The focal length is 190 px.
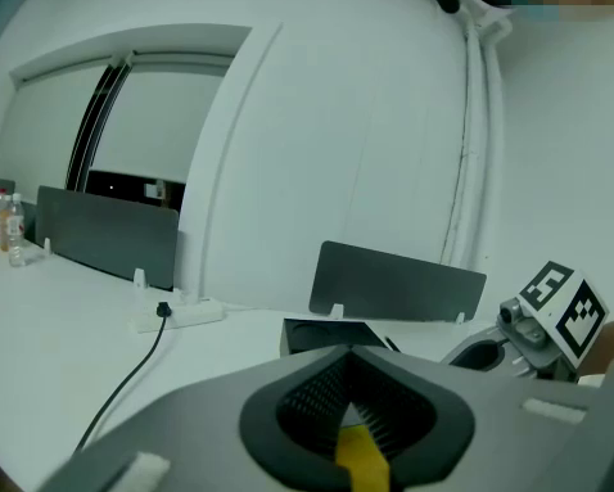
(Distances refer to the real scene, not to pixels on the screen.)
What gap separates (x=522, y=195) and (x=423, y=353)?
1053 millimetres

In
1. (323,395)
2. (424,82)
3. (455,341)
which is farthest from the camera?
(424,82)

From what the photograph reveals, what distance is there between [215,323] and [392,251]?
659 millimetres

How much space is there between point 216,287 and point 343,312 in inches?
17.63

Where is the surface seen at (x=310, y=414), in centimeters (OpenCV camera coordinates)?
(-0.2, 6.8, 6.5)

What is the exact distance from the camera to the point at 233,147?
62.5cm

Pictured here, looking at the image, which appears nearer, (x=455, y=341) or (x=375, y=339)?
(x=375, y=339)

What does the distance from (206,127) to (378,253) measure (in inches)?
28.04

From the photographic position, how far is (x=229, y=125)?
59.3cm

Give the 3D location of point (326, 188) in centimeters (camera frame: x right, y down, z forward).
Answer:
(6.7, -20.7, 67.4)

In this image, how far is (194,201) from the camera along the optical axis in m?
0.61

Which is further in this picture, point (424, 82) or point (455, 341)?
point (424, 82)

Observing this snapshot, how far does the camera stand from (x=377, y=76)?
2.104 ft

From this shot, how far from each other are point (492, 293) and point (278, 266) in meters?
1.04

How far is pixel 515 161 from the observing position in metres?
0.66

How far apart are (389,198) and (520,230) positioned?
811 mm

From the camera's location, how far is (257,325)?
0.51 meters

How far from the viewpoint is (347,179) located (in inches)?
26.74

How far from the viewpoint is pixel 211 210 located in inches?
24.80

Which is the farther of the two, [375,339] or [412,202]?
[412,202]

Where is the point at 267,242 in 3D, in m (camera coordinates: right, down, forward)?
(-0.134, -0.013, 0.672)

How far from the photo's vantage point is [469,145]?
65.2 centimetres

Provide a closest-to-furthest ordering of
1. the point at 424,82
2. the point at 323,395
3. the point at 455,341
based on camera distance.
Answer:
the point at 323,395 → the point at 455,341 → the point at 424,82
